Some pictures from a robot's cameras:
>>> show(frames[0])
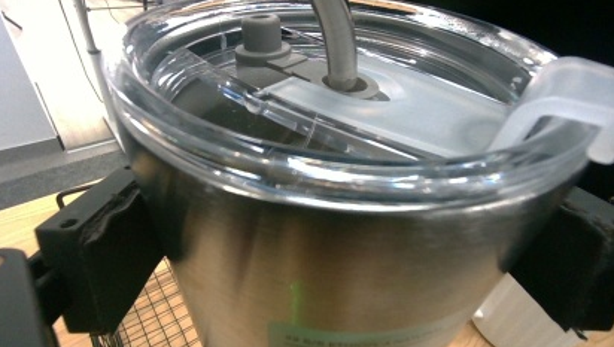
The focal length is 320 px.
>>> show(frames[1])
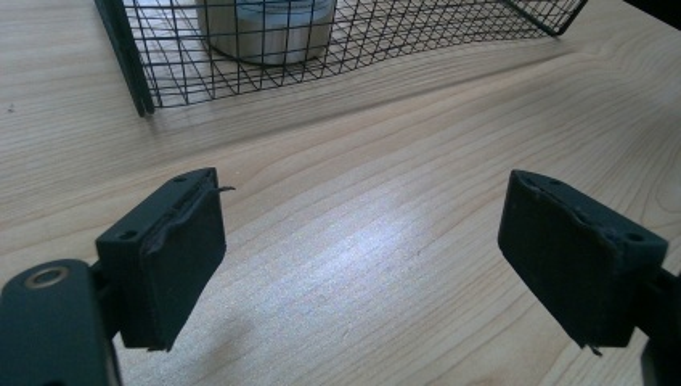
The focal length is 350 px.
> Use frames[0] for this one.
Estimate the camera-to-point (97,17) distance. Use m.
The camera is 1.58 m from point (97,17).
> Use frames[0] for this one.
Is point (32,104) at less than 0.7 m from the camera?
no
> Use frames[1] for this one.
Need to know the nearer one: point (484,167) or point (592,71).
Point (484,167) is the nearer one.
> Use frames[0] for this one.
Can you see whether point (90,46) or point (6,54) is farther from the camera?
Point (90,46) is further.
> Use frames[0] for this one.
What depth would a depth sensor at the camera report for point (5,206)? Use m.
Roughly 1.20 m from the viewpoint.
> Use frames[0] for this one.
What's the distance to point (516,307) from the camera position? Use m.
Approximately 0.26 m.
